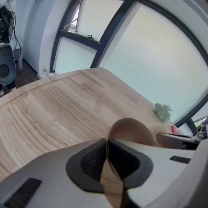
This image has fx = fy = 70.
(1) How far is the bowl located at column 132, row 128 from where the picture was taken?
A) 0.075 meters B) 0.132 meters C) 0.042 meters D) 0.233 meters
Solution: B)
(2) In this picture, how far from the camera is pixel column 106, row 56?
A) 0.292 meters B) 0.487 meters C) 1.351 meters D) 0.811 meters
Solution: D)
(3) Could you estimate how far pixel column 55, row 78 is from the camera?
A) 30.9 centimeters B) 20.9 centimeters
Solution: B)
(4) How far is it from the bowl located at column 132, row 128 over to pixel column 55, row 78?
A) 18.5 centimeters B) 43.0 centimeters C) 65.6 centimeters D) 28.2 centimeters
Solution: D)
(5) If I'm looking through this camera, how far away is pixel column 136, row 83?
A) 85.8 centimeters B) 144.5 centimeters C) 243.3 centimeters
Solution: A)
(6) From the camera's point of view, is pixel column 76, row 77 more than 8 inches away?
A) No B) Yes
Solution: B)
